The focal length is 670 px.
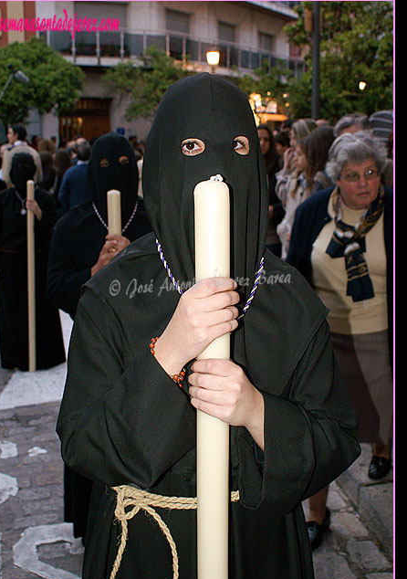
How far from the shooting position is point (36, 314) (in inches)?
297

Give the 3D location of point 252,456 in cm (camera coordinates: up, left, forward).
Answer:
(-42, -12, 166)

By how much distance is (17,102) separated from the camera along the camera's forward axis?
22215 millimetres

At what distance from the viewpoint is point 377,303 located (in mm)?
4215

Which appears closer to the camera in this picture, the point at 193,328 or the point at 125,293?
the point at 193,328

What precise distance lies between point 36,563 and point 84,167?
617cm

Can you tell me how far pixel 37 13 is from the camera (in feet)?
24.4

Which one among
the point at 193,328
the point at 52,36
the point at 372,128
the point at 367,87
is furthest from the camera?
the point at 52,36

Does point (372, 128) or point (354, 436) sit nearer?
point (354, 436)

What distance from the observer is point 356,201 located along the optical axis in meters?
4.16

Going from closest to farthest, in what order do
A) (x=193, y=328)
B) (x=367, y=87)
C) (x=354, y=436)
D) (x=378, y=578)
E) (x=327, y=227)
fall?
(x=193, y=328), (x=354, y=436), (x=378, y=578), (x=327, y=227), (x=367, y=87)

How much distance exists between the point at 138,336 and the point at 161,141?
1.63ft

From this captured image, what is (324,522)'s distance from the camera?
403 centimetres

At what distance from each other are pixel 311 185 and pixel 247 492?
14.2ft

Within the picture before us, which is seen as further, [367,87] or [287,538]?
[367,87]

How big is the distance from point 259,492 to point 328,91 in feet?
62.3

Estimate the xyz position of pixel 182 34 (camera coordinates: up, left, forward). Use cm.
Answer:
(1165, 94, 3092)

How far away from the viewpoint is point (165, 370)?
1.47 meters

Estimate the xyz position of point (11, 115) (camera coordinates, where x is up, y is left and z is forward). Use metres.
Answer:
(5.91, 6.53, 22.81)

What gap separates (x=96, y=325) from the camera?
5.67 feet

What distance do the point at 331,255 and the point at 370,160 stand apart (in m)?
0.62

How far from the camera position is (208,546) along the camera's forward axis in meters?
1.27

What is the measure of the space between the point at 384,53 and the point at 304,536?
18.1 metres
